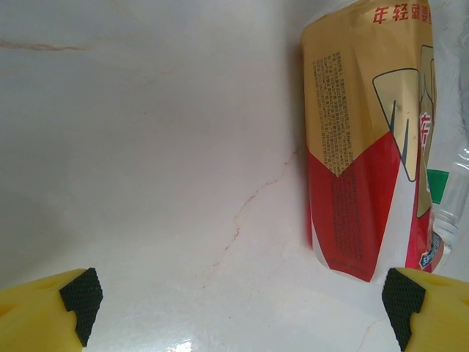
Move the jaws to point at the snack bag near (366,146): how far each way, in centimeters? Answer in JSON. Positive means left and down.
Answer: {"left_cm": -6.1, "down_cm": -2.5}
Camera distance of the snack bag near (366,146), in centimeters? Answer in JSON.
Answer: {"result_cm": 13.6}
